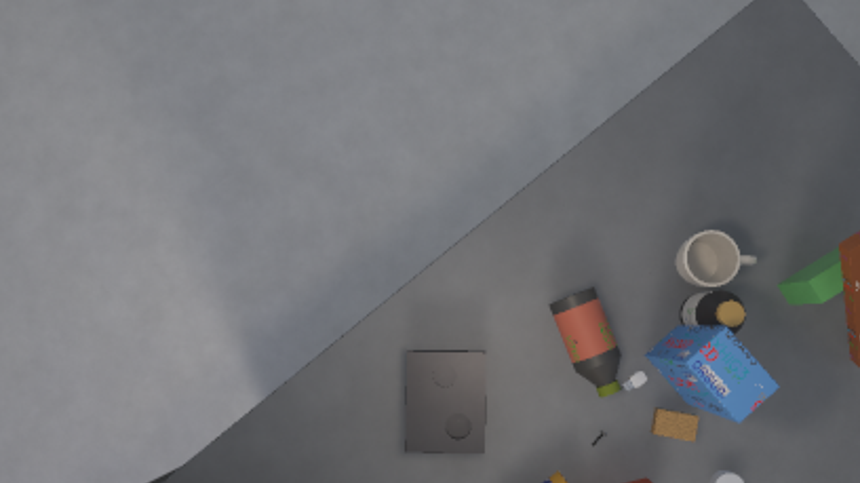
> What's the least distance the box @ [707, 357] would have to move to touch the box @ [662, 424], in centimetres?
1.2
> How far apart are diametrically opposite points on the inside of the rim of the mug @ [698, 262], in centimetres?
6.4
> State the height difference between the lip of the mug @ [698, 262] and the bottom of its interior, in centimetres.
6.5
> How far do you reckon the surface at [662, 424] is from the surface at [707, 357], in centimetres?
21.9
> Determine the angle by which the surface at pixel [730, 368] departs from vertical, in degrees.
90
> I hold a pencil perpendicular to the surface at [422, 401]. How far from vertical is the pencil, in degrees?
0
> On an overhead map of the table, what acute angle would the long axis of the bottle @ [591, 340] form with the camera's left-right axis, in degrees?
69
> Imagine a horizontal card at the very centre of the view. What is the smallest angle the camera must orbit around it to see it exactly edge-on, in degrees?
84
